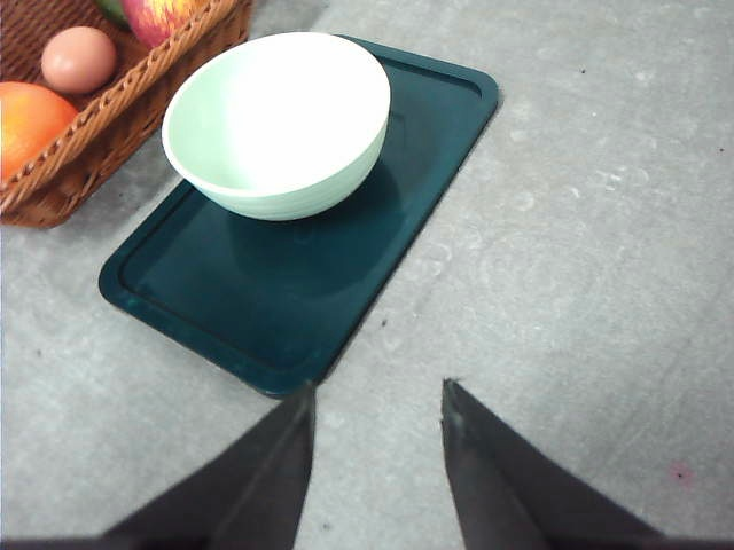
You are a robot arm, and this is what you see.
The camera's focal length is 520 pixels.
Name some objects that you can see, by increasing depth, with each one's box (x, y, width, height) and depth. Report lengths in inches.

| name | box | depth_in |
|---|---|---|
| dark green tray | [100, 40, 398, 356] | 11.9 |
| orange fruit | [0, 81, 78, 99] | 12.8 |
| brown wicker basket | [0, 0, 252, 227] | 13.6 |
| light green bowl | [163, 32, 227, 188] | 14.0 |
| brown egg | [41, 26, 76, 68] | 15.1 |

